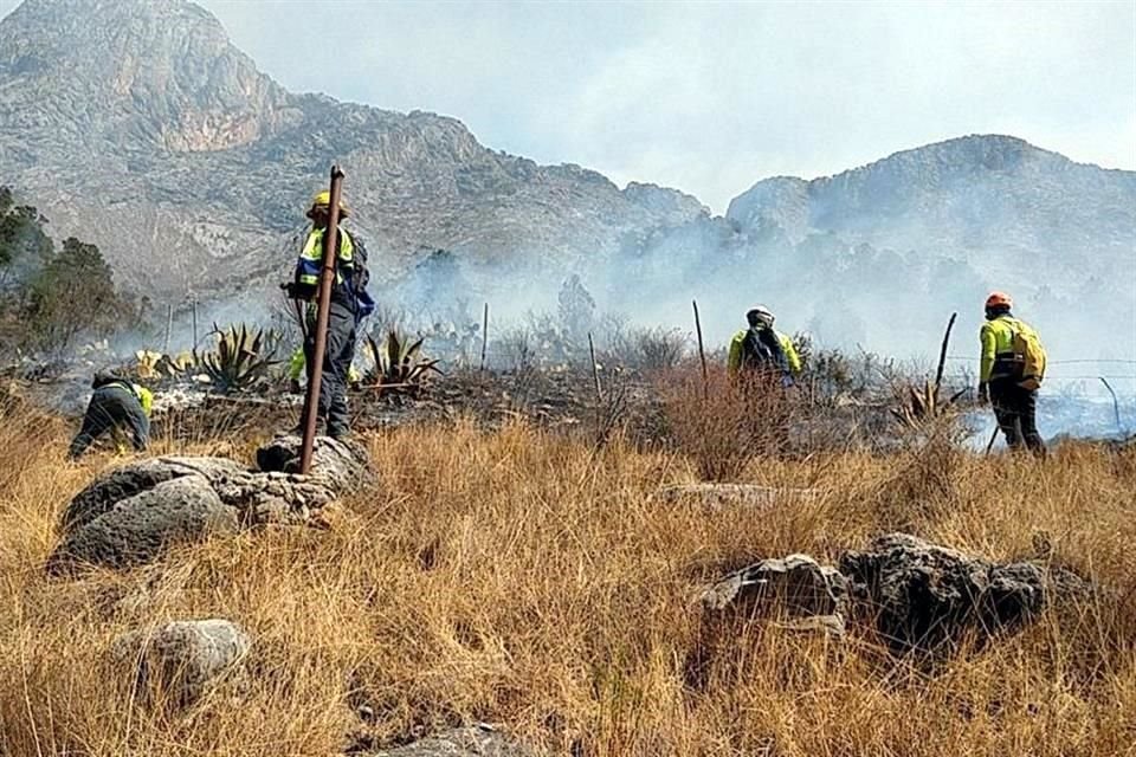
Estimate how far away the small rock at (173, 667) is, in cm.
254.3
